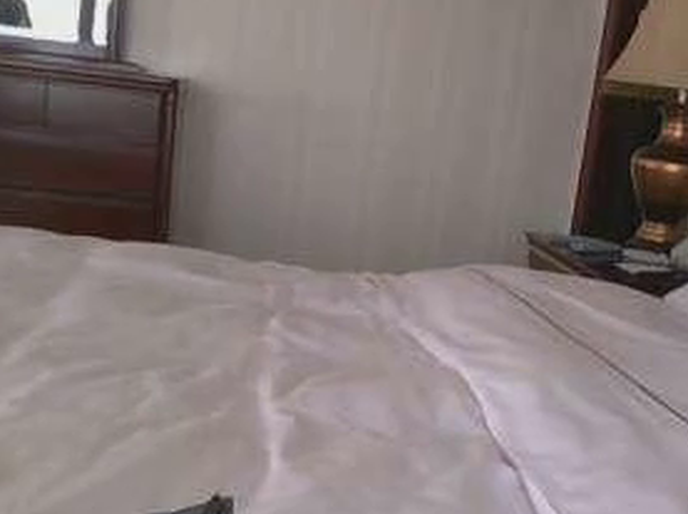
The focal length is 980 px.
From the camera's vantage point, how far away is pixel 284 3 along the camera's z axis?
3743mm

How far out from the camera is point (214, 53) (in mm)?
3749

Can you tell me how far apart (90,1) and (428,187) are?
1448mm

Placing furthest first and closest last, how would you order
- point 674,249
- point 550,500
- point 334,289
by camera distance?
point 674,249 > point 334,289 > point 550,500

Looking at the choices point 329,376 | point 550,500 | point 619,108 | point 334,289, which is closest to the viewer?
point 550,500

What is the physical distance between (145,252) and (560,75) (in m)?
2.64

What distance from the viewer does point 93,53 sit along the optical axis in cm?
365.4

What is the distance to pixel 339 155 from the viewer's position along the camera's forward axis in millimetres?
3881

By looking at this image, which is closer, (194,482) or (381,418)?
(194,482)

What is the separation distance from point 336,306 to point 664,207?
4.582 feet

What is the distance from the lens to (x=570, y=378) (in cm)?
103.1

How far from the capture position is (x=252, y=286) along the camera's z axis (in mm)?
1621

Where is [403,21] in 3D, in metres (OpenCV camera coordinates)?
(0.236, -0.916, 3.808)

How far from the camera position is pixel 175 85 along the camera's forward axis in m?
3.25

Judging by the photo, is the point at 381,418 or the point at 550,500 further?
the point at 381,418

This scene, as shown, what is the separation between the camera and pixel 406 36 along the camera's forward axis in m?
3.82

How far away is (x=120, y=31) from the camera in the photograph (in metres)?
3.64

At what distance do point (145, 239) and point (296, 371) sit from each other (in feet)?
7.39

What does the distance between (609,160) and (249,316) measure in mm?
2809

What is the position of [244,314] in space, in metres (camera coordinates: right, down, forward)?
(-0.141, 0.083, 1.419)

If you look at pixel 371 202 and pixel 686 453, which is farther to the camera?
pixel 371 202

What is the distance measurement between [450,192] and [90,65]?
1.48m

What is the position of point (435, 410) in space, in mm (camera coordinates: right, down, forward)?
(98, 164, 1025)
